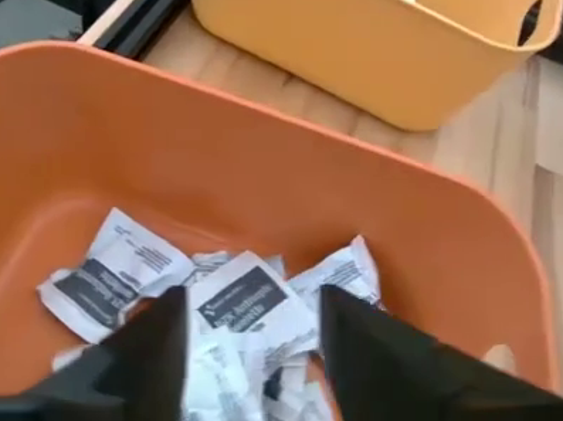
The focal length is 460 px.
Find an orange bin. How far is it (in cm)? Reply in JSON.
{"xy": [77, 132], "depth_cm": 18.7}
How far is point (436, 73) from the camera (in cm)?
23.9
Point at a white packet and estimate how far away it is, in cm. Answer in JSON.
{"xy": [134, 265], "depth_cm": 19.9}
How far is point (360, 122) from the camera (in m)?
0.280
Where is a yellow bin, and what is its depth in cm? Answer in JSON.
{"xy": [404, 54], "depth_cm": 23.7}
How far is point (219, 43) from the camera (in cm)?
29.1
